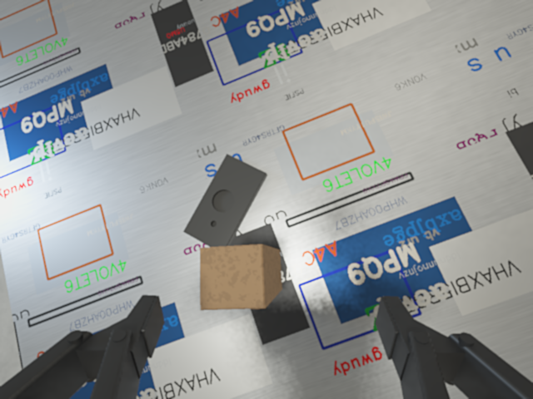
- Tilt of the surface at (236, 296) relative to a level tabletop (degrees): 0 deg
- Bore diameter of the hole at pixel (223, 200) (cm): 2.2 cm
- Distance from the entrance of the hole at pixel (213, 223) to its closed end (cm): 0.6 cm
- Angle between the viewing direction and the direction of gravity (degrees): 13 deg
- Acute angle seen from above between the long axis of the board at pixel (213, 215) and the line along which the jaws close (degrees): 62 deg
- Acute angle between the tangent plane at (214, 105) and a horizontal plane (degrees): 0 deg
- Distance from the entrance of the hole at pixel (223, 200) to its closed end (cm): 0.5 cm
